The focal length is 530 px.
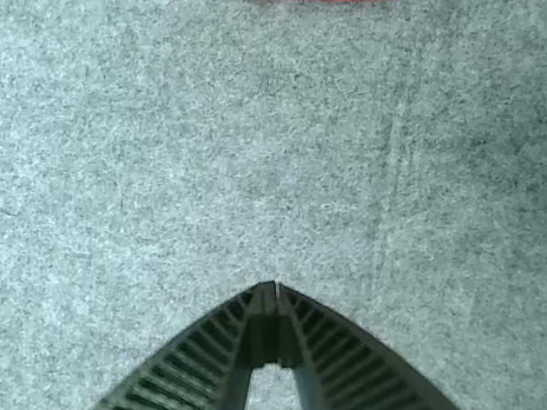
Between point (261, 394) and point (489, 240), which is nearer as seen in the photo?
point (489, 240)

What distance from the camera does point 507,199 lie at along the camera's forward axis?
0.783 ft

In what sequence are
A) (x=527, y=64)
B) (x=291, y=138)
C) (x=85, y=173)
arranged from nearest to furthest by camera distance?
(x=527, y=64) → (x=291, y=138) → (x=85, y=173)

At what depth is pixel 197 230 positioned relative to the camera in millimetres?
285

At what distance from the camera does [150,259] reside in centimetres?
29.3

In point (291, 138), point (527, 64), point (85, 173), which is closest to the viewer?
point (527, 64)

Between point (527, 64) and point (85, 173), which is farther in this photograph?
point (85, 173)

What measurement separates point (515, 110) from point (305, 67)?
0.102m

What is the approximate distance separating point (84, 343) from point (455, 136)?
227 millimetres

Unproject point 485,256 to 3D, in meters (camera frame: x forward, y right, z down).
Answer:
(0.241, 0.098, 0.024)

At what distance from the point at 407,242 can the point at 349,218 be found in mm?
30

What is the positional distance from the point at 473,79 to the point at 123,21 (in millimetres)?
188

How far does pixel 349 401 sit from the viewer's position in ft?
0.299

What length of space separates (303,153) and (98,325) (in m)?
0.149

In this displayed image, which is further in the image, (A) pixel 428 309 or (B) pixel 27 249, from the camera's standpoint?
(B) pixel 27 249

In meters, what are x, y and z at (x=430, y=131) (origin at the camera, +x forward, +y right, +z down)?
(0.249, 0.075, -0.035)

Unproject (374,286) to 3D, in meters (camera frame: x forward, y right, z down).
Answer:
(0.256, 0.049, 0.040)

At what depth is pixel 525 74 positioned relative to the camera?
0.237 m

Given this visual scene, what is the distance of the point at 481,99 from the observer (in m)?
0.242

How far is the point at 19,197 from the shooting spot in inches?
12.53

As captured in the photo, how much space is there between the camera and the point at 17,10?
1.049ft

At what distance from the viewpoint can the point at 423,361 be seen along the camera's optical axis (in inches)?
9.77

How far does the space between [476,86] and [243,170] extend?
0.121 m
